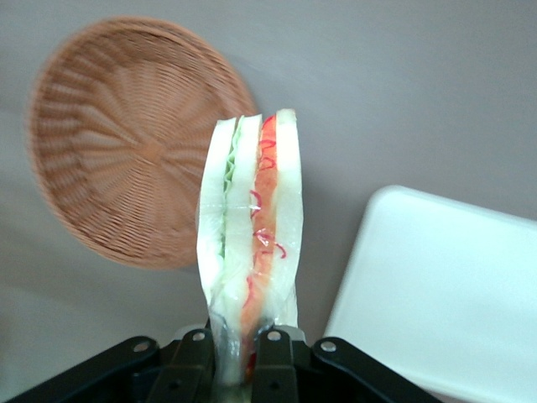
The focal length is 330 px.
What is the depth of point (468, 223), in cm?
41.1
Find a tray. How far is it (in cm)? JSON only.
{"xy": [445, 294], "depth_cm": 43.5}
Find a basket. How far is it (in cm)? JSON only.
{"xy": [118, 143], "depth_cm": 42.7}
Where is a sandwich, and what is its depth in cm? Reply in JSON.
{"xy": [250, 227], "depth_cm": 15.1}
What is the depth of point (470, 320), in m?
0.438
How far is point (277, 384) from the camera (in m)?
0.085
